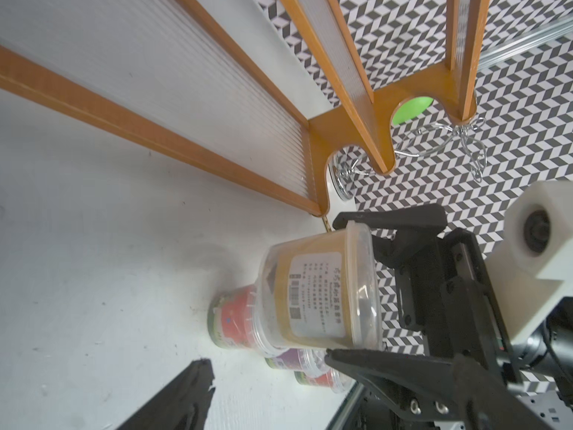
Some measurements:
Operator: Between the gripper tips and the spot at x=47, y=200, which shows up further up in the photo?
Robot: The spot at x=47, y=200.
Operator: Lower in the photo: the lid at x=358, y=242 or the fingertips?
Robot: The fingertips.
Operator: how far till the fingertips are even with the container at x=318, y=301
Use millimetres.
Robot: 42
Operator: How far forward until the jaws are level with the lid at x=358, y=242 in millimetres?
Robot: 62
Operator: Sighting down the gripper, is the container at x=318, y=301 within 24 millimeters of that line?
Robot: Yes.
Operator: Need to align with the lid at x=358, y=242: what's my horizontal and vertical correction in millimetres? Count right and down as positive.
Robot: (22, -13)
